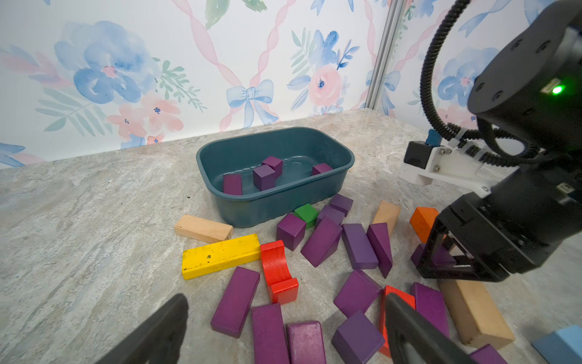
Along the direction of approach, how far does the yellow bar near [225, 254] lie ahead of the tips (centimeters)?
11.9cm
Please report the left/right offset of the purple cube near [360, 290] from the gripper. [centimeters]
right by 7.7cm
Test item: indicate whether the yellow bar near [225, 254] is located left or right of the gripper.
left
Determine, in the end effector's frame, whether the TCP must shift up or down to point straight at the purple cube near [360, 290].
down
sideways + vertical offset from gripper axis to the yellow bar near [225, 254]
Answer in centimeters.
left by 7.3cm, down by 9.1cm
